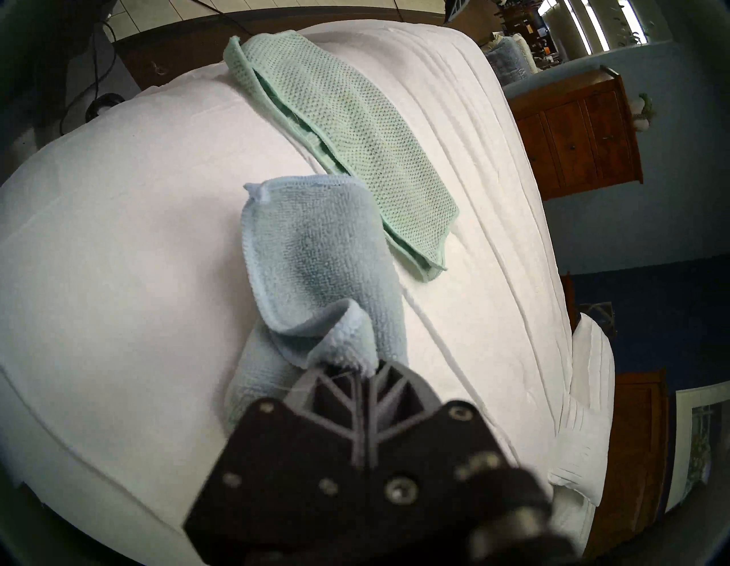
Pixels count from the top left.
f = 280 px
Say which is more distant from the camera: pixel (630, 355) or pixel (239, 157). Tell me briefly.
Pixel (630, 355), it's more distant.
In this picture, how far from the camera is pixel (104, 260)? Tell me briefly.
Approximately 10.8 centimeters.
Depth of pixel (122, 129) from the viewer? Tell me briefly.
That's 13.5 centimeters.
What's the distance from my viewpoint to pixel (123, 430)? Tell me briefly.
About 9.9 centimeters from the camera.
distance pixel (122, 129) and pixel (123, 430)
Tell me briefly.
Looks like 16.3 centimeters.
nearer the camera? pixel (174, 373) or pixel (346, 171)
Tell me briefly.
The nearer one is pixel (174, 373).
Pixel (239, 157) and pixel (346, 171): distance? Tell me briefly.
Close to 8.5 centimeters.
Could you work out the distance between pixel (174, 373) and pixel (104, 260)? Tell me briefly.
About 6.1 centimeters apart.
